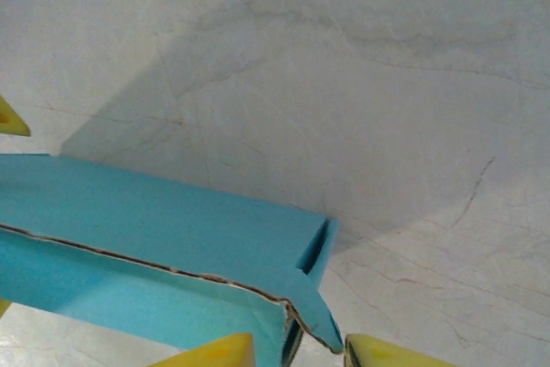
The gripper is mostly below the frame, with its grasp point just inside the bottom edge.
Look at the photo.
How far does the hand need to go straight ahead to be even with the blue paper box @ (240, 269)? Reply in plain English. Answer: The remaining forward travel before the fingers are even with the blue paper box @ (240, 269) is 3.5 centimeters.
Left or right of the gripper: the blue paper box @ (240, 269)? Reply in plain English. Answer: In the photo, the blue paper box @ (240, 269) is found to the left of the gripper.
